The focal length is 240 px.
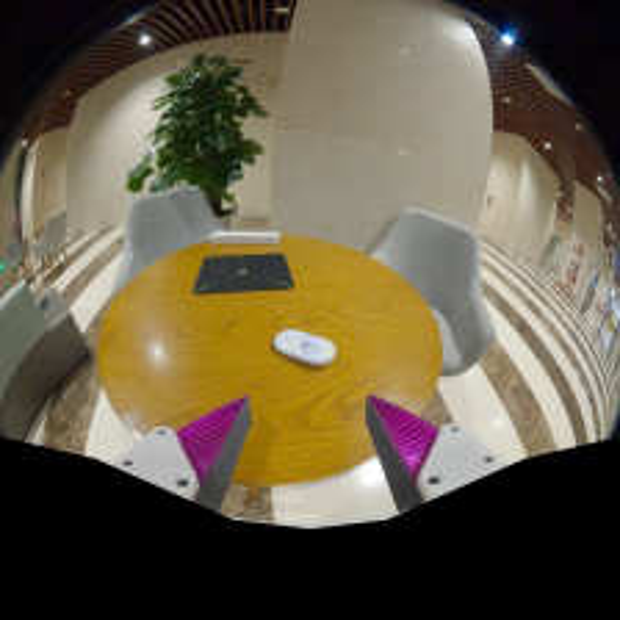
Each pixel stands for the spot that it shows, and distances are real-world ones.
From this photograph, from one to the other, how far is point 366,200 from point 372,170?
7.03 inches

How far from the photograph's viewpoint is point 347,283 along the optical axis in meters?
0.622

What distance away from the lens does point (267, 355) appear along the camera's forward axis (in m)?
0.403

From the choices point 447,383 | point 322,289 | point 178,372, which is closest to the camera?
point 178,372

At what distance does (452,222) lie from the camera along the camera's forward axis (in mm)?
1090

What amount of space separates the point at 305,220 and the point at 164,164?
1141 millimetres

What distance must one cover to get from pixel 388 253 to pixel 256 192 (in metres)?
3.141

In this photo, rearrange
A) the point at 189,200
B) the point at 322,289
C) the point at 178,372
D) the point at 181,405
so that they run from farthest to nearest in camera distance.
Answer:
the point at 189,200
the point at 322,289
the point at 178,372
the point at 181,405

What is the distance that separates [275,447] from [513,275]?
17.310 feet

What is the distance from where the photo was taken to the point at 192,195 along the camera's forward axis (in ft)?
3.865

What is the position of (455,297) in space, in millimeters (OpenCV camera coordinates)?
(759, -61, 1108)

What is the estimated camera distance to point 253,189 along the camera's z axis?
3532mm

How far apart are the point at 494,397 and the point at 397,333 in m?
1.551

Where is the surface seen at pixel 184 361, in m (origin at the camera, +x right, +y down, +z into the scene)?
(-0.216, 0.089, 0.368)

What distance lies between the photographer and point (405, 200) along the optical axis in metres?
1.231

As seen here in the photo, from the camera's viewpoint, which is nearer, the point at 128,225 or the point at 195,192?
the point at 128,225

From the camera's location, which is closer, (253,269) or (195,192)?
(253,269)

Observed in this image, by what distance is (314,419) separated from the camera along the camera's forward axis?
31.6 centimetres

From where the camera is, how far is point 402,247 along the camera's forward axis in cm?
120.0

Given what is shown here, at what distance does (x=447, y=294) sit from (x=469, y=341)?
371 millimetres

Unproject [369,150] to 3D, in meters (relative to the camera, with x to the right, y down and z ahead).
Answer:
(0.308, -0.826, 1.040)

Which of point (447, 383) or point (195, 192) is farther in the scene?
point (447, 383)

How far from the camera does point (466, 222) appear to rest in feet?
4.460
